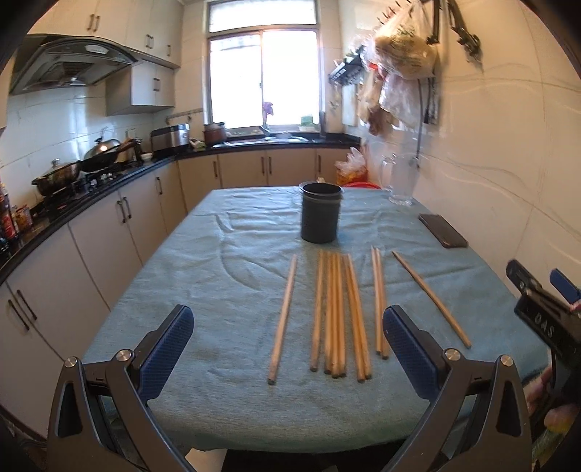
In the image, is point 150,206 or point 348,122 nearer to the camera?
point 150,206

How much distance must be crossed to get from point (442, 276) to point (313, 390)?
29.7 centimetres

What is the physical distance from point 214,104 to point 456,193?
223.4 cm

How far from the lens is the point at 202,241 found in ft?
1.433

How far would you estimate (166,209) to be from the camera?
1431mm

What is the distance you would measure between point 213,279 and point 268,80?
7.152ft

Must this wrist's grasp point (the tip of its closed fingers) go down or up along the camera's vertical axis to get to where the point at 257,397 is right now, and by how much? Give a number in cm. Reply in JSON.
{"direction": "down", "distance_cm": 11.1}

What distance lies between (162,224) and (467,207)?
1669 mm

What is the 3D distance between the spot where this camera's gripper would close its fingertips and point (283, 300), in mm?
174

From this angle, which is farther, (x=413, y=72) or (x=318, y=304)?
(x=413, y=72)

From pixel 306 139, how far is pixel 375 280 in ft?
5.044

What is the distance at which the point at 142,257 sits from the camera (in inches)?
44.47

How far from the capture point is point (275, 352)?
21.5cm

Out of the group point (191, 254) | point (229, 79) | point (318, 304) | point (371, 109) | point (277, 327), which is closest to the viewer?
point (277, 327)

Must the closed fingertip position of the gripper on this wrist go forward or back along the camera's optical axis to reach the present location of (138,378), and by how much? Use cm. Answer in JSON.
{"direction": "back", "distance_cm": 7.5}

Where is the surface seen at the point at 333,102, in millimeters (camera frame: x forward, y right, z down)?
(1695, 397, -1248)

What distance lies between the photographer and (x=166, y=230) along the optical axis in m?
1.439

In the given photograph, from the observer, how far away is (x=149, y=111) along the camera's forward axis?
1569 millimetres

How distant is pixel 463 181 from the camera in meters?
0.525

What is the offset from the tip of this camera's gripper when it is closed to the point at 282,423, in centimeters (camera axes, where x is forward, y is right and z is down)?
(1.8, -0.5, 12.4)

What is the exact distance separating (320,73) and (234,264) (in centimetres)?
213.4

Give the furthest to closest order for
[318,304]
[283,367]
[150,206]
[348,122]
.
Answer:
[348,122] → [150,206] → [318,304] → [283,367]

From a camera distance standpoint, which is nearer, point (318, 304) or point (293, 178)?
point (318, 304)

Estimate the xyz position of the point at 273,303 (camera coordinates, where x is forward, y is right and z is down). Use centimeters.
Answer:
(29.3, -2.1, 8.2)

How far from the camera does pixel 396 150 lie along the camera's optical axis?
0.957 m

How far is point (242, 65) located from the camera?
1.685m

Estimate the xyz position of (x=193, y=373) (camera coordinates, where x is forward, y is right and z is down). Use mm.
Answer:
(189, -100, 138)
